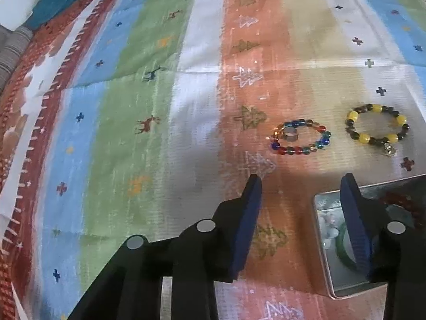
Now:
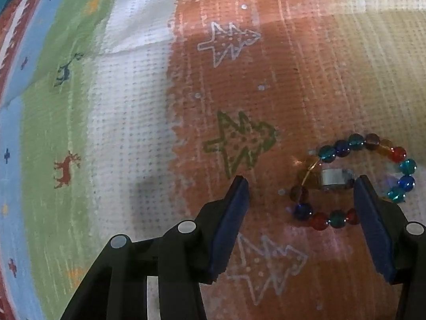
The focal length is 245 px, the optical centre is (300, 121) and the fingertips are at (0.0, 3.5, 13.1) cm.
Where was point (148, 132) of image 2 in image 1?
[206, 110]
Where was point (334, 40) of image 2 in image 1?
[297, 81]
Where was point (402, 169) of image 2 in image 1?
[323, 135]
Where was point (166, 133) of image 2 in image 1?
[215, 112]
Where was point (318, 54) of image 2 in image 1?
[288, 86]
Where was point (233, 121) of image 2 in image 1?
[248, 109]
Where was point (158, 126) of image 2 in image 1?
[211, 108]
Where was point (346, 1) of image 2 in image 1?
[306, 62]
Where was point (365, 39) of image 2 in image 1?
[312, 80]
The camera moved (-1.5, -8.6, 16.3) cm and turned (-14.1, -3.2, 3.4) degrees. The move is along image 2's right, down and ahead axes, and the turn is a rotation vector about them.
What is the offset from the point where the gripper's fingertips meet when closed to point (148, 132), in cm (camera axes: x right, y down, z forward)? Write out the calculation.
In image 1: (206, 110)
Lens distortion: large, but it has little effect on this depth
Corrected for the turn = (206, 110) rotated by (14.1, 3.2, -3.4) degrees = (216, 54)
Shift in y = 54 - 132 = -78 px
Pixels from centre = 54 - 121 = -67 px
Depth = (focal length × move down - pixels from centre × move ahead) / shift = (245 × (-8.6) - (-67) × 16.3) / (-78) = (-2107 - (-1092.1)) / (-78) = -1014.9 / (-78) = 13.0 cm
Right of the camera ≈ -9.4 cm
Down from the camera ≈ 0.7 cm
From the fingertips = (right, down, depth) - fingertips = (-9.4, 0.7, 13.0) - (0.0, 3.5, 13.1) = (-9.4, -2.8, -0.1) cm
Is that point where the fingertips would close? no
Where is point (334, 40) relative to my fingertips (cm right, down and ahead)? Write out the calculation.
In image 1: (297, 81)
Lens distortion: too large to triangulate
Estimated depth ≈ 15.4 cm
Right of the camera ≈ 2.2 cm
Down from the camera ≈ -5.4 cm
From the fingertips = (right, down, depth) - fingertips = (2.2, -5.4, 15.4) - (0.0, 3.5, 13.1) = (2.2, -8.9, 2.3) cm
Is that point where the fingertips would close? no
